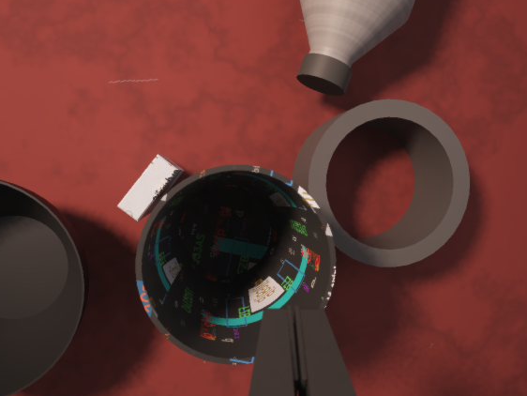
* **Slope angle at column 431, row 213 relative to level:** 90°
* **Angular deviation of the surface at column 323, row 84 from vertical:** 0°
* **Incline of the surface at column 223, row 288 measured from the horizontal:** 79°
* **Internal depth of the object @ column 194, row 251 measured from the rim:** 10.3 centimeters
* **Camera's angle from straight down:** 8°
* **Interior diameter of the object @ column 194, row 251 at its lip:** 7.8 centimeters
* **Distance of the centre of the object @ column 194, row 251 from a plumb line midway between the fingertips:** 1.5 centimeters
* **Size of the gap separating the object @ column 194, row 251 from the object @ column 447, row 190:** 1.0 centimeters
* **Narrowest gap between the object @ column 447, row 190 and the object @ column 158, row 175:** 7.2 centimeters
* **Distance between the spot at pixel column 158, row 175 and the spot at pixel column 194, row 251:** 7.2 centimeters
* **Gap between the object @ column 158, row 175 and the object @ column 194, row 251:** 0.7 centimeters
